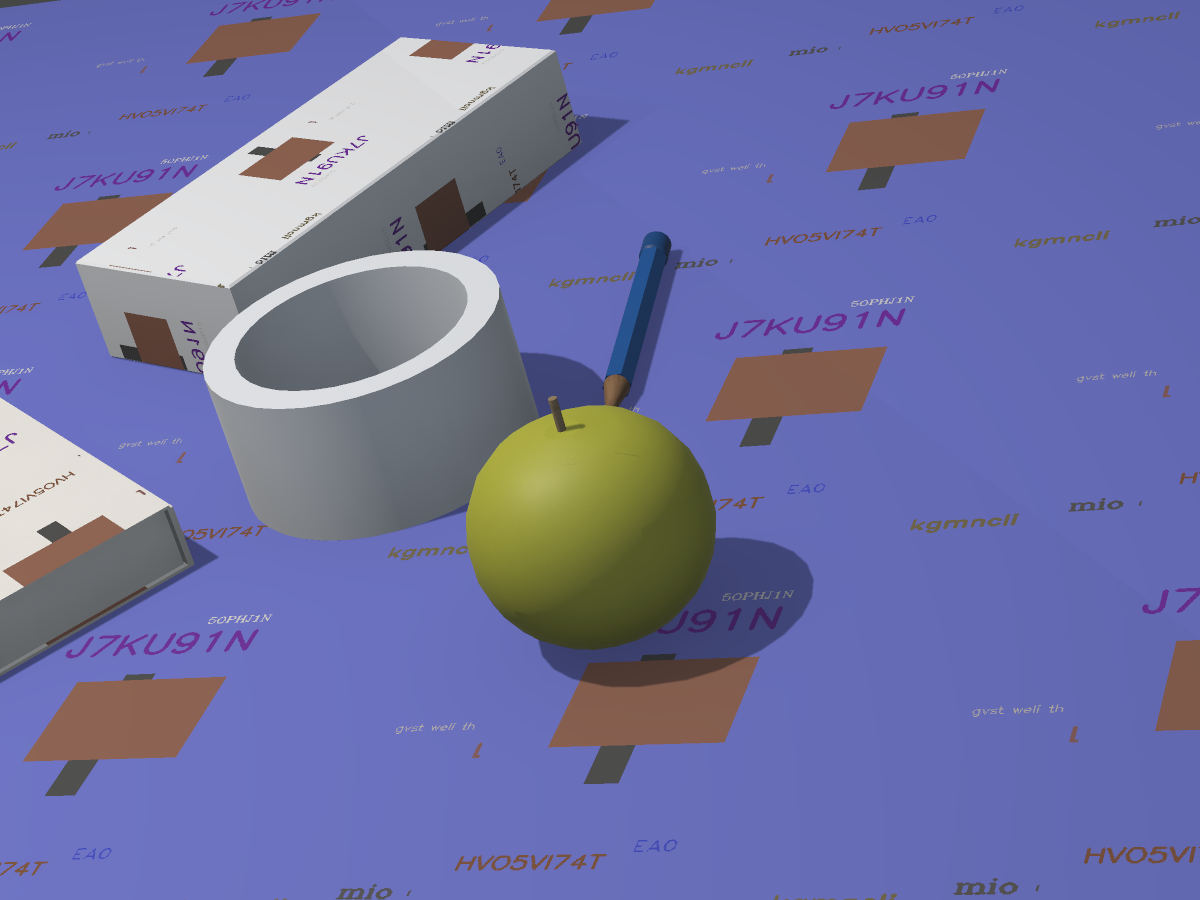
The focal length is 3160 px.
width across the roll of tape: 9.5 cm
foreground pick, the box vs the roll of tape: The roll of tape
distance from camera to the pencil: 102.9 cm
